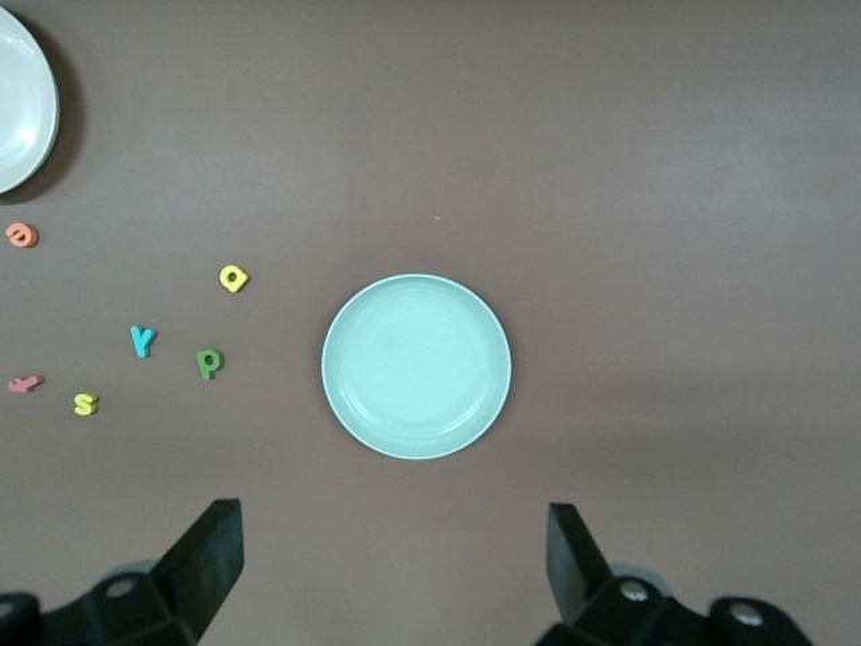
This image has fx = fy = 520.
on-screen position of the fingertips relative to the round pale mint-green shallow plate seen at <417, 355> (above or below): below
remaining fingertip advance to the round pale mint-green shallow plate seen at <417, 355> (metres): 0.402
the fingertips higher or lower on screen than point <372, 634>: higher
